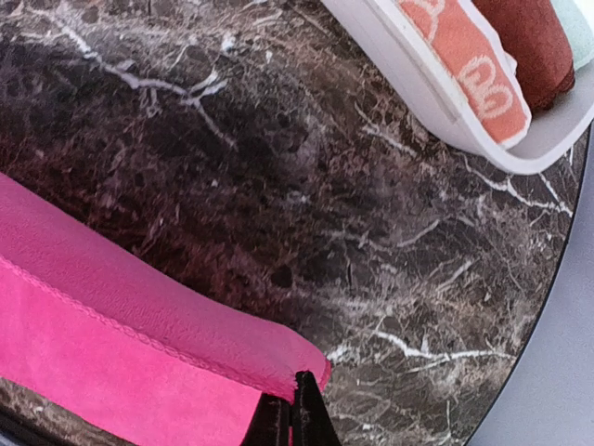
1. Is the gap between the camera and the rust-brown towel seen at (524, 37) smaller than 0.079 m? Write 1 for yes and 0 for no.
0
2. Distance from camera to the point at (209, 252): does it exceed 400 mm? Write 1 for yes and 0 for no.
0
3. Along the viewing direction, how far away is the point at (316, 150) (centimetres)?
It's roughly 21.2 cm from the lens.
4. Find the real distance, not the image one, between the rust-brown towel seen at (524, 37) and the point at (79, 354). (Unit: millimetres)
379 mm
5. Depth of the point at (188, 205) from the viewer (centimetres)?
20.4 cm.
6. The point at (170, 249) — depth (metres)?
Close to 0.205 m.
